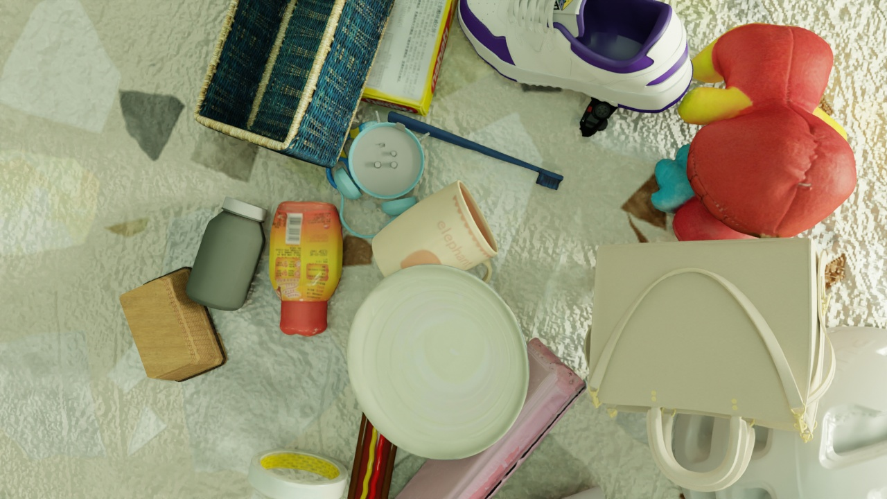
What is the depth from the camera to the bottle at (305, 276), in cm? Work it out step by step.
Edge pixels: (307, 201), (303, 335)
True span parallel to the image plane ~ 13.6 cm
Span in the image = sqrt((307 - 303)**2 + (335 - 201)**2) = 134 px
Focal length ~ 640 px
Distance = focal length * true span / span in the image = 640 * 13.6 / 134 = 65.0 cm
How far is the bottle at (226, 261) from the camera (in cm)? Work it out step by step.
Edge pixels: (246, 202), (210, 308)
True span parallel to the image plane ~ 11.4 cm
Span in the image = sqrt((246 - 210)**2 + (308 - 202)**2) = 112 px
Distance = focal length * true span / span in the image = 640 * 11.4 / 112 = 65.1 cm
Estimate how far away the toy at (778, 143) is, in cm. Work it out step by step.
Edge pixels: (769, 24), (769, 237)
True span parallel to the image plane ~ 18.5 cm
Span in the image = 237 - 24 = 213 px
Distance = focal length * true span / span in the image = 640 * 18.5 / 213 = 55.6 cm
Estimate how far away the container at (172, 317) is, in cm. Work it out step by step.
Edge pixels: (151, 280), (191, 378)
True span parallel to the image plane ~ 10.8 cm
Span in the image = sqrt((191 - 151)**2 + (378 - 280)**2) = 106 px
Distance = focal length * true span / span in the image = 640 * 10.8 / 106 = 65.2 cm
